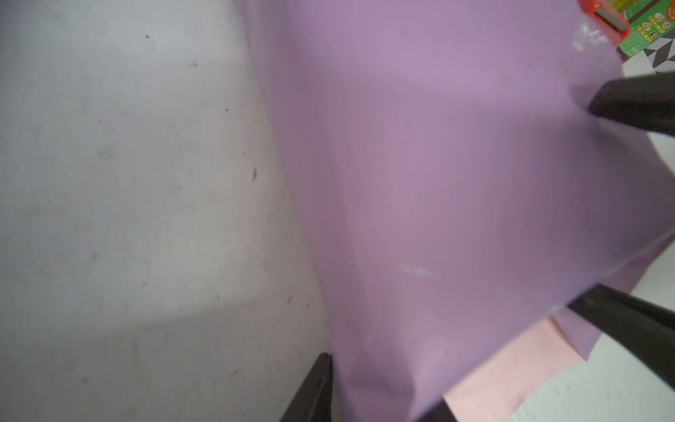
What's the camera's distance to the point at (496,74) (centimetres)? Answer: 6.8 cm
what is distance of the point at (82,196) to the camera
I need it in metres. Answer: 0.089 m
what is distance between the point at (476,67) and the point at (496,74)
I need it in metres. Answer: 0.008 m
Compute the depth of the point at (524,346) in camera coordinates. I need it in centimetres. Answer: 14.1 cm
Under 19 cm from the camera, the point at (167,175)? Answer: yep
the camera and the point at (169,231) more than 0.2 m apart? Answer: nope
